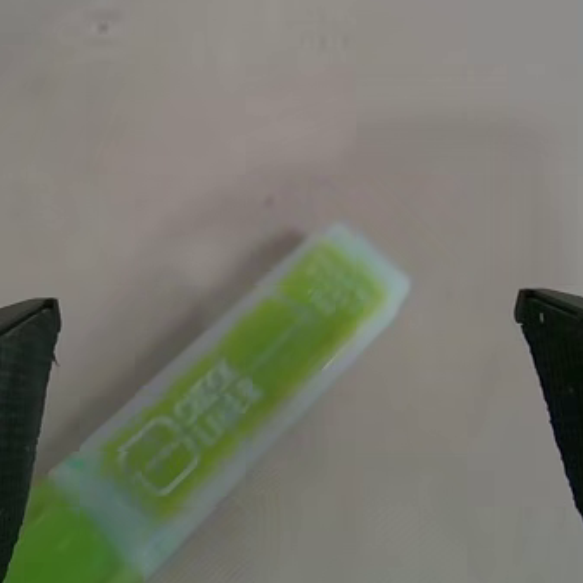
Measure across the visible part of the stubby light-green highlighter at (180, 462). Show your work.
Actual size ≈ 2.7 cm
Edges: (122, 407), (220, 501)
Size in the image = sqrt((220 - 122)^2 + (501 - 407)^2) = 136 px
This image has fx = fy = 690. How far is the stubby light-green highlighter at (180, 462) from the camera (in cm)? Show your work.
Depth = focal length * actual size / size in the image = 690 * 2.7 / 136 = 13.7 cm
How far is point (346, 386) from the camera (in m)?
0.147
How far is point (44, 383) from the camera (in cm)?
9.7
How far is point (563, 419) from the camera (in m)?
0.089
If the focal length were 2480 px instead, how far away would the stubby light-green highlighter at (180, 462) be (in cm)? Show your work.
Depth = focal length * actual size / size in the image = 2480 * 2.7 / 136 = 49.2 cm
